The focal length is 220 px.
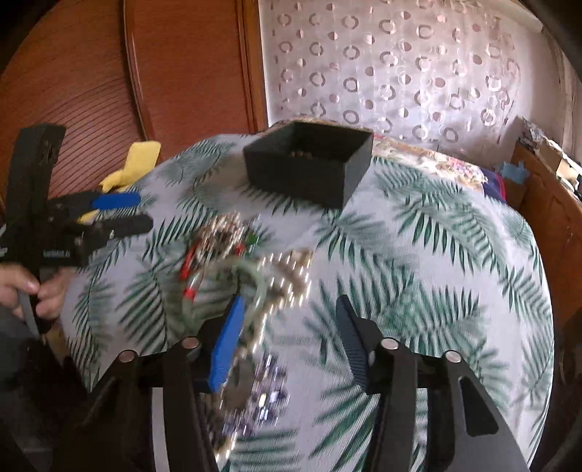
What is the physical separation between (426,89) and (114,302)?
2157 mm

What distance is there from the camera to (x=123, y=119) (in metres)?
0.61

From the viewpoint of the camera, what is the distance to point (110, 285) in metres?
0.18

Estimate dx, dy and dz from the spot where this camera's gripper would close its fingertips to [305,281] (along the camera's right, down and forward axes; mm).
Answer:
(10, -8, 42)

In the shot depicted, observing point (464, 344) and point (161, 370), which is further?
point (464, 344)

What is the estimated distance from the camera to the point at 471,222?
212mm

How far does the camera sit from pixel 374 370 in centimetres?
6.5

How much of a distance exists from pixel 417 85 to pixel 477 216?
6.027 ft

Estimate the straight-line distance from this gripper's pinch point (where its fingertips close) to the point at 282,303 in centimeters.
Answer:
3.3

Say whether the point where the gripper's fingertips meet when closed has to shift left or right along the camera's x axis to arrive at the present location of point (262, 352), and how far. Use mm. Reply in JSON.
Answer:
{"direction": "left", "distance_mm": 20}

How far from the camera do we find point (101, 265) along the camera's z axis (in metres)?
0.20

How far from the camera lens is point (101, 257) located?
216mm

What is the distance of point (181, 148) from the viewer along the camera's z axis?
0.92 metres

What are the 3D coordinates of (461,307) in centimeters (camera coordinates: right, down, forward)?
(14.4, 5.3, 14.3)

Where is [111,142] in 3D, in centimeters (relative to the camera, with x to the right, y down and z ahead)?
(-70.9, -40.6, 60.3)

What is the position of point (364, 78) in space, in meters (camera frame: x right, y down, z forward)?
(0.639, -1.440, 1.460)

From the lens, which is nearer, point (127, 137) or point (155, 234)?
point (155, 234)

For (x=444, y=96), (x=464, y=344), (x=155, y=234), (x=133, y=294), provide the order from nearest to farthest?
(x=464, y=344)
(x=133, y=294)
(x=155, y=234)
(x=444, y=96)

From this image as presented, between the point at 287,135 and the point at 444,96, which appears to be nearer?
the point at 287,135

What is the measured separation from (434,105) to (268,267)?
2.04 metres

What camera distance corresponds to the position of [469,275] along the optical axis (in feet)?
0.54

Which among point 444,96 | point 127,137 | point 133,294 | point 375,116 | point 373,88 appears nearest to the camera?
point 133,294

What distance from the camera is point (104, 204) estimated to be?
18.0cm

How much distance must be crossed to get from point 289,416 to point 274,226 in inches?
6.82

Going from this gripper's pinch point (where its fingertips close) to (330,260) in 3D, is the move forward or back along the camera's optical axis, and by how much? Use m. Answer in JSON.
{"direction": "forward", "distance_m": 0.063}

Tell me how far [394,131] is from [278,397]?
2135 mm

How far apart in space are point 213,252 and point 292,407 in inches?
5.91
